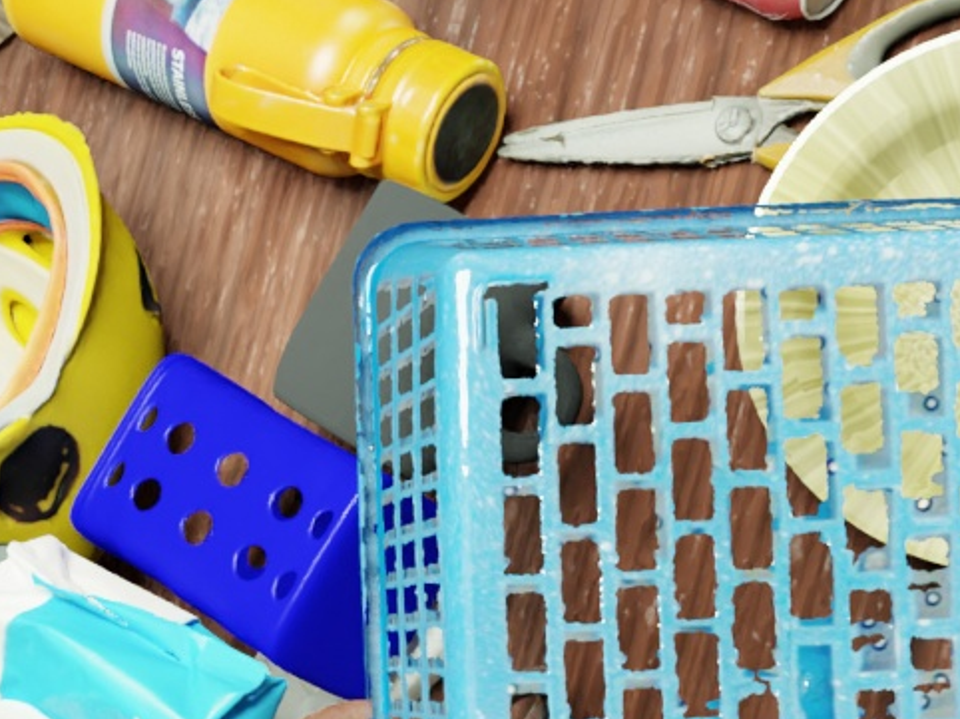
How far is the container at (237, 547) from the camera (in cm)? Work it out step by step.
Opposite edges: (71, 507), (367, 687)
Physical size ~ 13.2 cm
Apparent size = sqrt((367 - 71)**2 + (687 - 507)**2) = 346 px
Focal length ~ 1830 px
Distance from the camera = focal length * physical size / apparent size = 1830 * 13.2 / 346 = 69.8 cm
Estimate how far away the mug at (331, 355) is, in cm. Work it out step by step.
Opposite edges: (330, 264), (586, 415)
Physical size ~ 11.5 cm
Apparent size = sqrt((586 - 330)**2 + (415 - 264)**2) = 297 px
Distance from the camera = focal length * physical size / apparent size = 1830 * 11.5 / 297 = 70.9 cm
